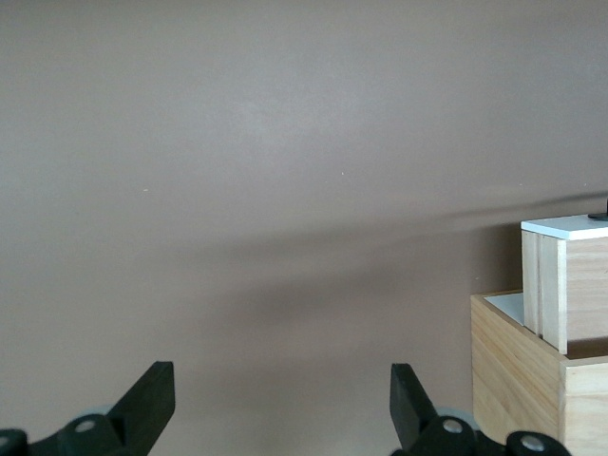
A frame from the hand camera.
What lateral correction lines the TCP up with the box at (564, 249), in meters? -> right by 0.271
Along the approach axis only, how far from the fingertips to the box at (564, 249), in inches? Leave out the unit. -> 8.2
